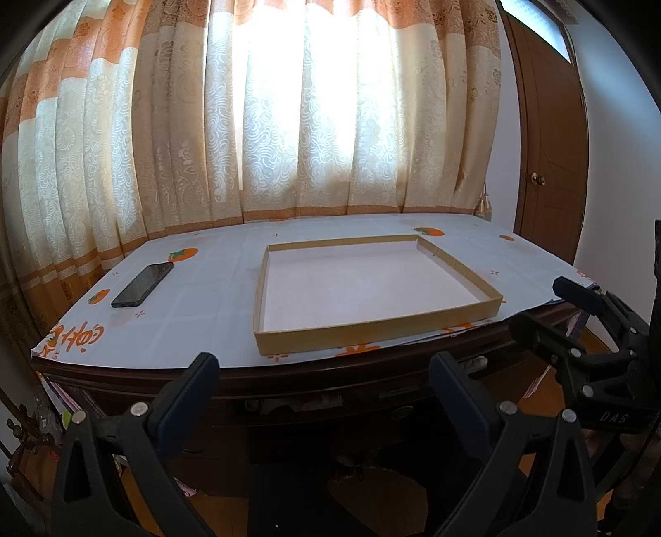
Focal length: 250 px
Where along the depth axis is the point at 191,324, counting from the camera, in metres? ~0.273 metres.
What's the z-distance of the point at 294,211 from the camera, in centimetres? ~69.4 centimetres.
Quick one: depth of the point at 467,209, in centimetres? ~75.9 centimetres.
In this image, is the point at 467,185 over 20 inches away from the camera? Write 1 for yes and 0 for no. 1
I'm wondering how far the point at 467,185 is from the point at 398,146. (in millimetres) ~278 millimetres.
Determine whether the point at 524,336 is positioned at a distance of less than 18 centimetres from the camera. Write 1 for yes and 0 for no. 1
